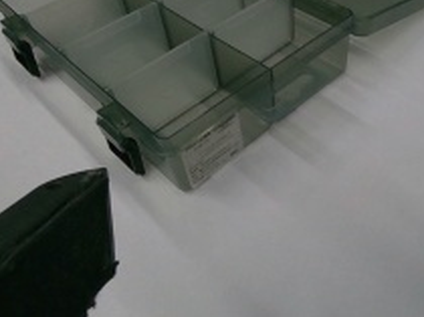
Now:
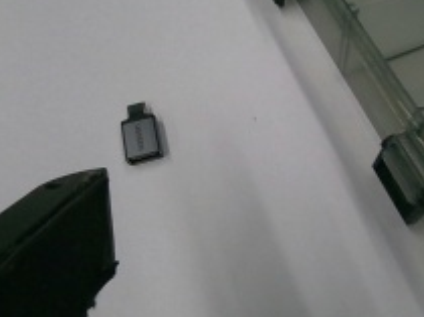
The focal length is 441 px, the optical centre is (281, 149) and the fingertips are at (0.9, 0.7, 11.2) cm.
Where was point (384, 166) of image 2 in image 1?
[109, 142]
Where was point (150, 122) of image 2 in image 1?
out of view
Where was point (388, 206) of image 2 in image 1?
[128, 172]
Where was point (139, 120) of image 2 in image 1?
out of view
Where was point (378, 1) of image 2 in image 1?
[79, 41]
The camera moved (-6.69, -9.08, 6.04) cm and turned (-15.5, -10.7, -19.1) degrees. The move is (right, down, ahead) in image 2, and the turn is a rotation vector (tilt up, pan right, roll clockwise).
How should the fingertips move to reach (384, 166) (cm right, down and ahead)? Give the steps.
Match in image 1: (109, 142)
Lens distortion: small
Without the rotation = (109, 142) rotated by (15.5, 10.7, 19.1) degrees = (222, -19)
Disparity in y = -19 - 166 = -185 px
Pixels from centre = -19 - 149 = -168 px
Depth = (focal length * move down - pixels from centre * move ahead) / disparity = (441 * (-9.08) - (-168) * 6.04) / (-185) = (-4004.28 - (-1014.72)) / (-185) = -2989.56 / (-185) = 16.2 cm
Right of the camera = (x - centre x) * depth / focal length = (384 - 281) * 16.2 / 441 = 3.8 cm
Down from the camera = (y - centre y) * depth / focal length = (166 - 149) * 16.2 / 441 = 0.6 cm
From the fingertips = (right, down, depth) - fingertips = (3.8, 0.6, 16.2) - (0.9, 0.7, 11.2) = (2.9, -0.1, 5.0) cm
Would closing now pinch that exact spot? no
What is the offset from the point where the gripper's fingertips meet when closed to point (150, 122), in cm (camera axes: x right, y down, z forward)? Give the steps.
Match in image 1: out of view, so can't triangulate
Depth by eye ~ 18.0 cm
Right of the camera = (x - centre x) * depth / focal length = (150 - 281) * 18.0 / 441 = -5.3 cm
Down from the camera = (y - centre y) * depth / focal length = (122 - 149) * 18.0 / 441 = -1.1 cm
From the fingertips = (right, down, depth) - fingertips = (-5.3, -1.1, 18.0) - (0.9, 0.7, 11.2) = (-6.2, -1.8, 6.8) cm
Would closing now pinch that exact spot? no
